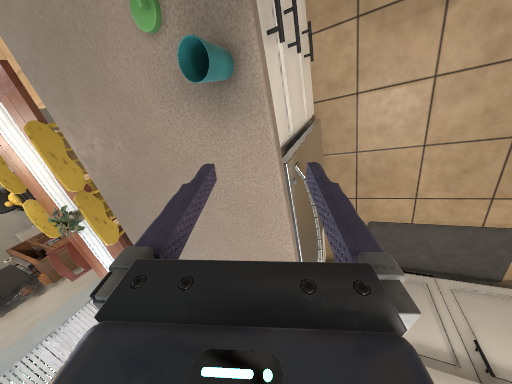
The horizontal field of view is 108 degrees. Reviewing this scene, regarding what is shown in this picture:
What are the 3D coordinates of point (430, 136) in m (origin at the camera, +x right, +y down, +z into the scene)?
(0.952, -0.303, 1.010)

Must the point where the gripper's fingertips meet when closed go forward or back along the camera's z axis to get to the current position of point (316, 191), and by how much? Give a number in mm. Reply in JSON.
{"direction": "back", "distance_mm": 40}

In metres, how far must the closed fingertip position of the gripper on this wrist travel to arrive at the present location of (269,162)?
0.279

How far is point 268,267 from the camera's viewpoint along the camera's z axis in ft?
0.198

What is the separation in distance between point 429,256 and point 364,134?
99.9cm

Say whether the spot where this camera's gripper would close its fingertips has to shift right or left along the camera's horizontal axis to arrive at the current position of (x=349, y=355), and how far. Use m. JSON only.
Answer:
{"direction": "right", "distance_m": 0.016}

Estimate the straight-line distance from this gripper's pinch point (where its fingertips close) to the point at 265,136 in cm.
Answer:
26.8

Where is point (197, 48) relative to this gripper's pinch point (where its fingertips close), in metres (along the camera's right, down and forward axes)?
(-0.109, -0.240, 0.166)

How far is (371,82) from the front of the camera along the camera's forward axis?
1.001m

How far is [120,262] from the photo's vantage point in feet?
0.240

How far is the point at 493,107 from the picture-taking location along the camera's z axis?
2.860ft

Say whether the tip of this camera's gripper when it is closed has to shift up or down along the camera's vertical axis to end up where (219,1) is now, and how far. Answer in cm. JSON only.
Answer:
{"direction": "up", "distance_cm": 32.1}

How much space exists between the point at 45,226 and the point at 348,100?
2.850 meters

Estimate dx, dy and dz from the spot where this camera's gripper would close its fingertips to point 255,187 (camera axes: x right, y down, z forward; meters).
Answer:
(-0.005, 0.007, 0.323)

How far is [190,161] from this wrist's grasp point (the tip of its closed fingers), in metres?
0.424

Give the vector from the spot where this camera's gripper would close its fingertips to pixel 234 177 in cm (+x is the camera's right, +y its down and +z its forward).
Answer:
(-6.2, -2.1, 33.5)

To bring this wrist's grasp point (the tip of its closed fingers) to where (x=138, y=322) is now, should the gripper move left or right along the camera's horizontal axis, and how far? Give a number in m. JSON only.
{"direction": "left", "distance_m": 0.035}

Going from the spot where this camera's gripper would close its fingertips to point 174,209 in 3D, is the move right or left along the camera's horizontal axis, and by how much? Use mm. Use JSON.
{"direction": "left", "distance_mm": 51}

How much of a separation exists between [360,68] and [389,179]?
681 mm

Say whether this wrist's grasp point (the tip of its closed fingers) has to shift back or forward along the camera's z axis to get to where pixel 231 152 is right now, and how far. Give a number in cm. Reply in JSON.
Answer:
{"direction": "forward", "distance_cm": 30.1}
